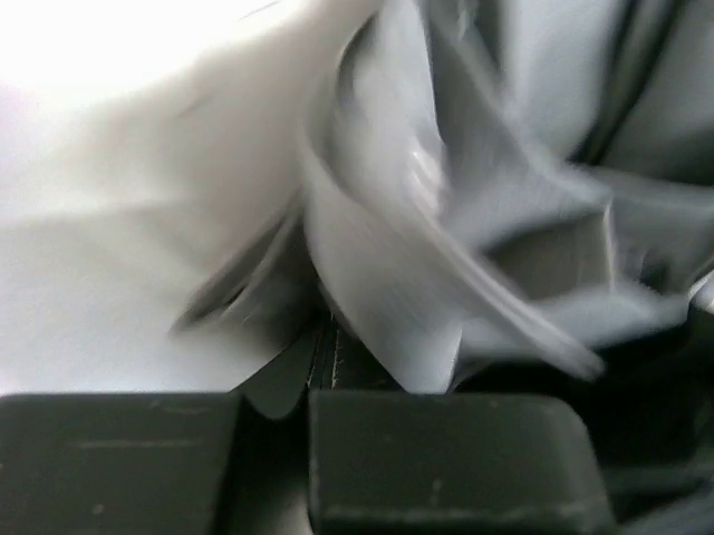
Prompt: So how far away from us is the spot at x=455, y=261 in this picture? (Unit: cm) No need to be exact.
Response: 10

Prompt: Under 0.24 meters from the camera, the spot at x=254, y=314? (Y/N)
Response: Y

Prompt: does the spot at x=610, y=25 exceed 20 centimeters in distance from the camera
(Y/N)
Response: N

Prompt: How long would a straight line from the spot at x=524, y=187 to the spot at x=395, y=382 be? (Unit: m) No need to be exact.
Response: 0.06

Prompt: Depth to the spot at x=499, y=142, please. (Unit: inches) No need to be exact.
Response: 4

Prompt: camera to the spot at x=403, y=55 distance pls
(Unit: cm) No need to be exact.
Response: 9

